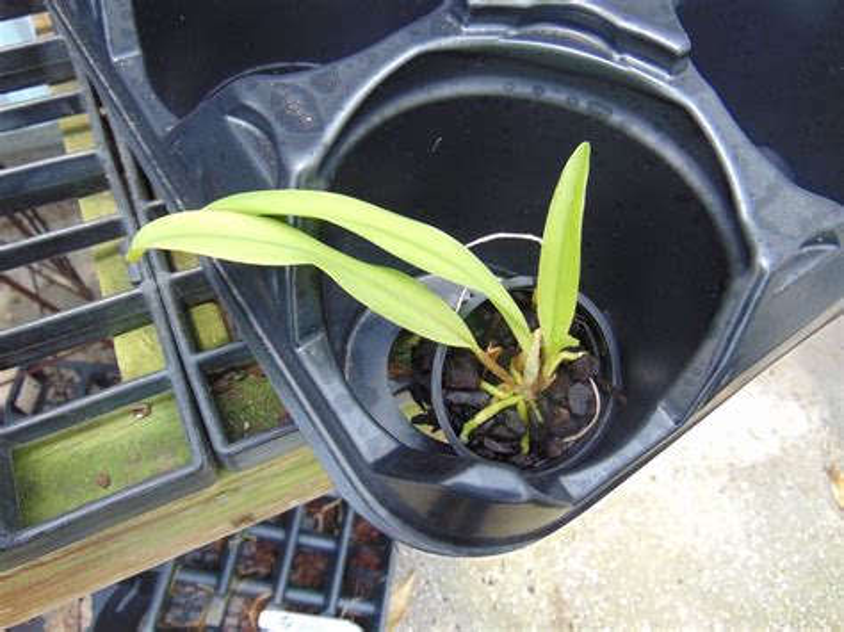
- the black plastic pot at (590, 342) est. width: 6.6cm
